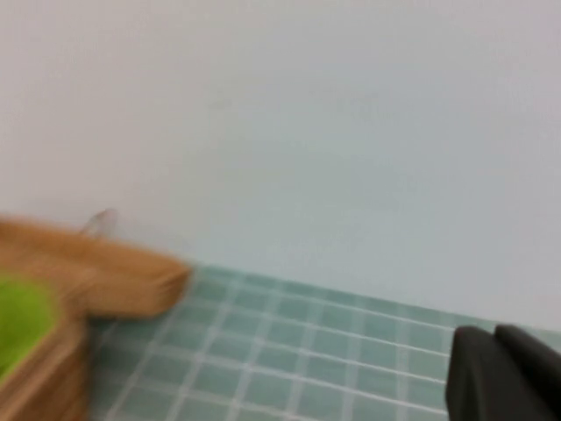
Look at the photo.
- Could you work out the distance between the point at (439, 409) and the point at (47, 32), in cm? Return JSON.
- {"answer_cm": 52.4}
- How much distance separates the camera from the point at (483, 282), in cm? Return JSON.
- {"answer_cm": 58.8}
- How far off is the point at (439, 409) from whoever took this picture, in cm? Return JSON.
- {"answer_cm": 47.8}
